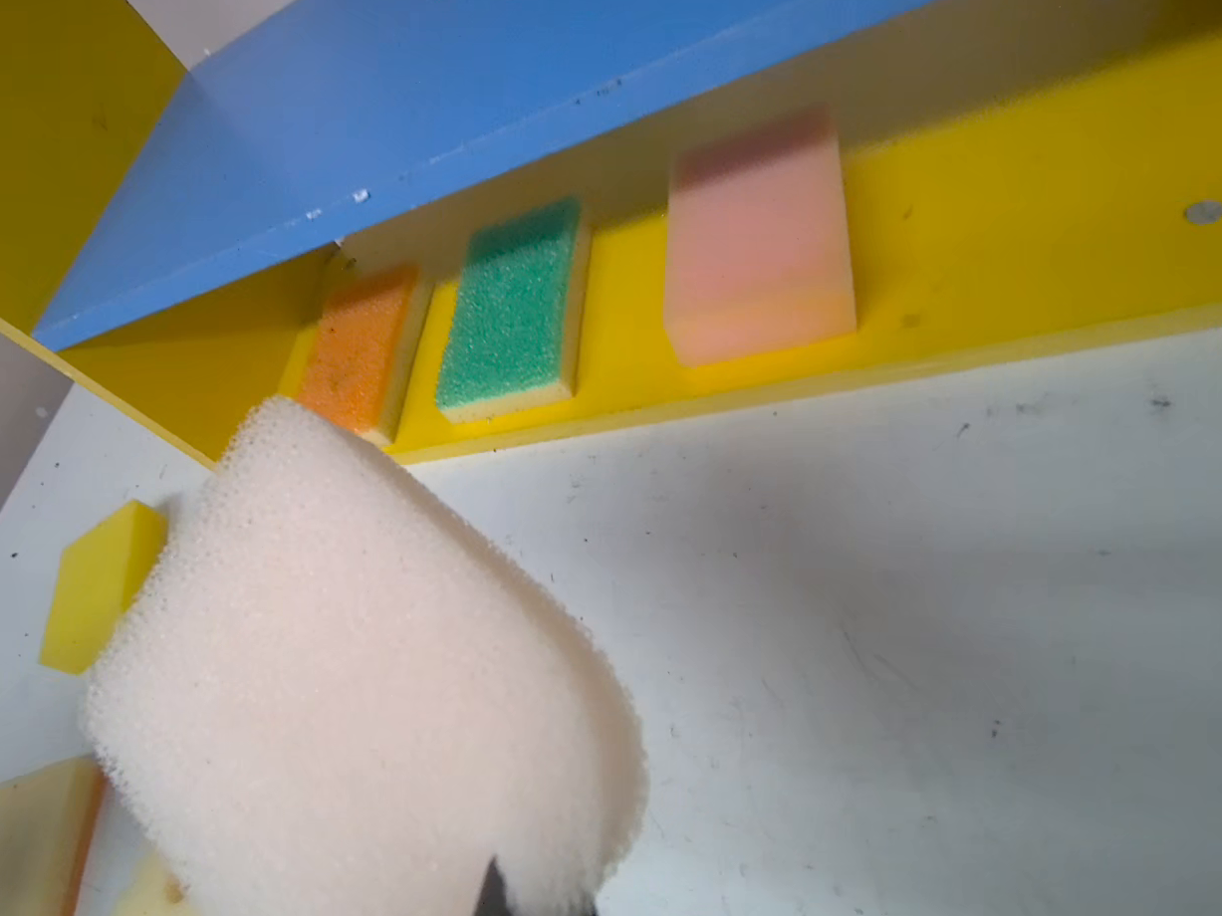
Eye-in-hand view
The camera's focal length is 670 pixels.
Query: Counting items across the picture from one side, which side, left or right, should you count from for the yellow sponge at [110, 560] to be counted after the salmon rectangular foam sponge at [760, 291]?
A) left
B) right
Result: B
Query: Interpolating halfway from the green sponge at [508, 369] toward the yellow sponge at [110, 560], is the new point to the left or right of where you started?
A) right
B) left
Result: B
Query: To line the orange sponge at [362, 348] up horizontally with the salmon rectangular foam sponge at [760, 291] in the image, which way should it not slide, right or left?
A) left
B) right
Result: A
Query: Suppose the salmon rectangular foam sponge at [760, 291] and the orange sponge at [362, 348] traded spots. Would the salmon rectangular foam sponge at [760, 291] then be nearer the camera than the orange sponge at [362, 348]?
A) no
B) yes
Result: A
